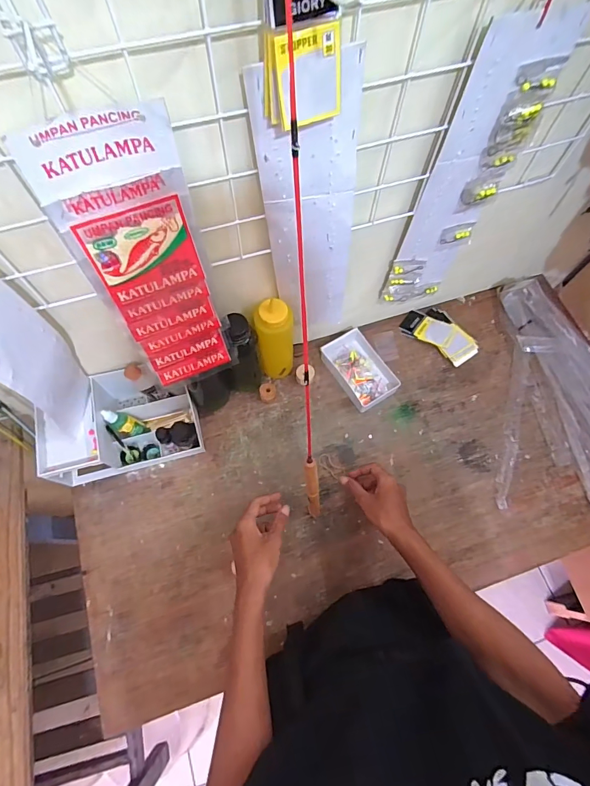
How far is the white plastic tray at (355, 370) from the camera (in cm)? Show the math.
Edge pixels: (336, 337), (382, 401)
Real span: about 14.5 cm
Apparent span = sqrt((382 - 336)^2 + (401 - 337)^2) = 79 px
Focal length: about 410 px
Distance = focal length * real span / apparent span = 410 * 14.5 / 79 = 75.3 cm
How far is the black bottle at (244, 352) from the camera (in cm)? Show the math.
Edge pixels: (237, 313), (249, 391)
Real span: about 13.1 cm
Apparent span = sqrt((249 - 237)^2 + (391 - 313)^2) = 79 px
Distance = focal length * real span / apparent span = 410 * 13.1 / 79 = 68.0 cm
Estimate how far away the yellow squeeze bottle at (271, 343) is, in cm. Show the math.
Edge pixels: (269, 298), (282, 378)
Real span: about 13.5 cm
Apparent span = sqrt((282 - 269)^2 + (378 - 298)^2) = 81 px
Distance = focal length * real span / apparent span = 410 * 13.5 / 81 = 68.3 cm
